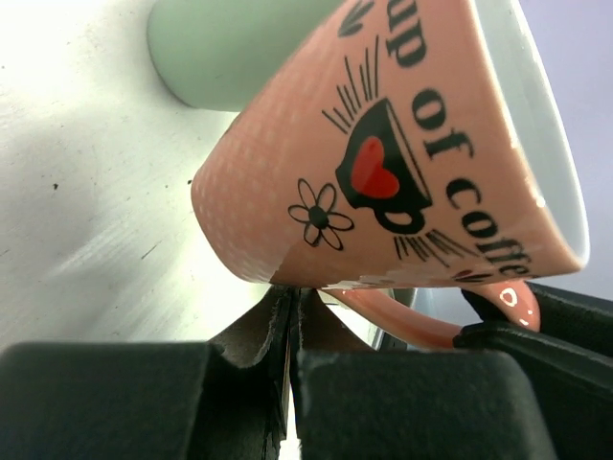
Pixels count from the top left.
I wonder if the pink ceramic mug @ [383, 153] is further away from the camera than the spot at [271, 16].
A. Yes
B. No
B.
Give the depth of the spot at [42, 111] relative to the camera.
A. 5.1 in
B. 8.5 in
A.
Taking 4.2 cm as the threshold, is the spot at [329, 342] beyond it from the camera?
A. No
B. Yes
B.
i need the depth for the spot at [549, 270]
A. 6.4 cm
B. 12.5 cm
A.
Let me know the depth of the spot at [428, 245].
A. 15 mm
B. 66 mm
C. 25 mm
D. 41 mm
B.
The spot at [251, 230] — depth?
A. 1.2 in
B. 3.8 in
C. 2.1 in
B.
